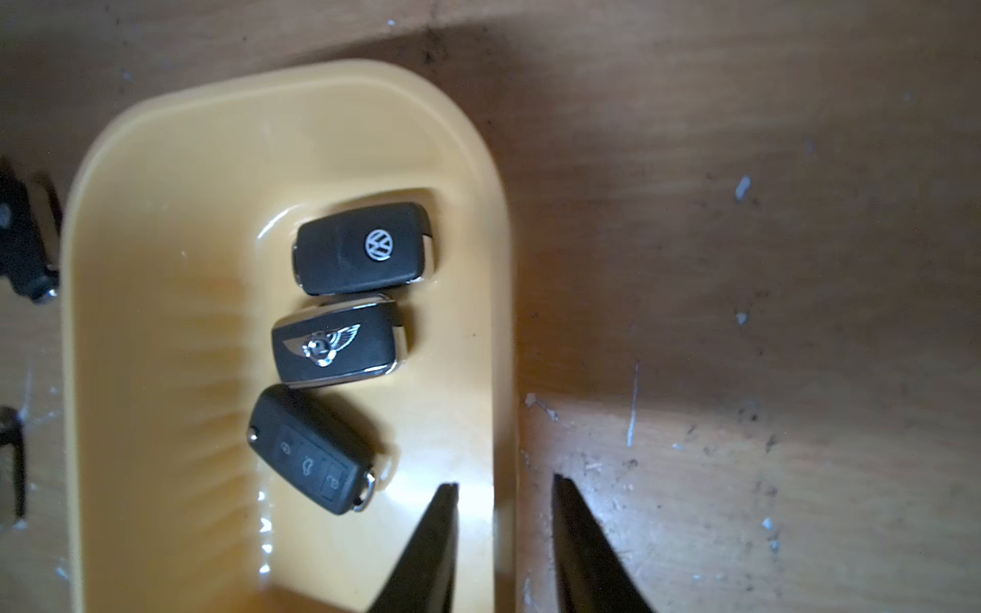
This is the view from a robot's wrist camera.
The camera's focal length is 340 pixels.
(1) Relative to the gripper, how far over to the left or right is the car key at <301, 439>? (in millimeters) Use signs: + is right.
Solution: -84
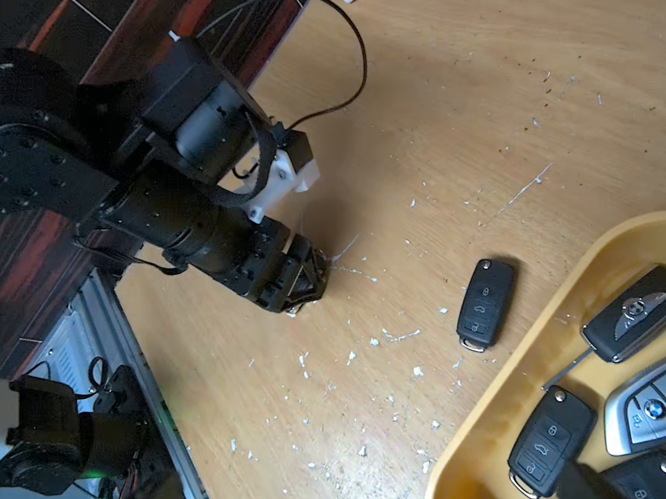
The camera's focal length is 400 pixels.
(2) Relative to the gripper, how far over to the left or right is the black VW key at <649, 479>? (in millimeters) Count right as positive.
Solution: 165
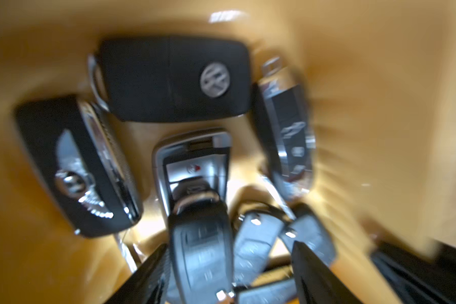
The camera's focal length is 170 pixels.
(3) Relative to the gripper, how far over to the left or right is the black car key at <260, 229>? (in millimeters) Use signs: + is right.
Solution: 22
